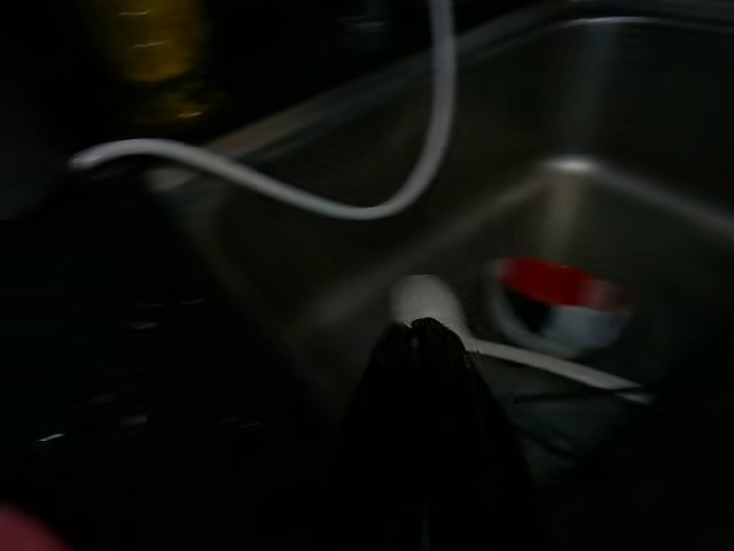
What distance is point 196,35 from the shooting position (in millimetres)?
339

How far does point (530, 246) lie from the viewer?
53.0cm

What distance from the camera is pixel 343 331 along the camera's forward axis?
43.5 centimetres

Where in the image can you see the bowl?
[562, 303]

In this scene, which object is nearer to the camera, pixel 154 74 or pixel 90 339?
pixel 90 339

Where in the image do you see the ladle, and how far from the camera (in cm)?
(430, 303), 43.8 cm

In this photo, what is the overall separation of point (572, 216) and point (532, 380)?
23.9 centimetres

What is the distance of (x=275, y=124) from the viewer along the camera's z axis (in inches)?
14.49

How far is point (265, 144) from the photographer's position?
1.192ft

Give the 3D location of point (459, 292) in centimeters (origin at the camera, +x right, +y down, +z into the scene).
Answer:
(9.0, 1.8, 47.1)

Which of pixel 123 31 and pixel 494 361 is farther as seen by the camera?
pixel 494 361

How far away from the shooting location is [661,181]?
0.511m

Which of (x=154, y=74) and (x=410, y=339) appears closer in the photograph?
(x=410, y=339)

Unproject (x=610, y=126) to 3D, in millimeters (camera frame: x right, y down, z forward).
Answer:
(273, -168, 523)

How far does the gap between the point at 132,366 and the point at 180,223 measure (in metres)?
0.119

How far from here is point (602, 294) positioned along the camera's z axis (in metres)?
0.423

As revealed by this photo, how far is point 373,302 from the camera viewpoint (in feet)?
1.505

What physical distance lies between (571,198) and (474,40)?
0.223 m

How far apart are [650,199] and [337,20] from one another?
39.0cm
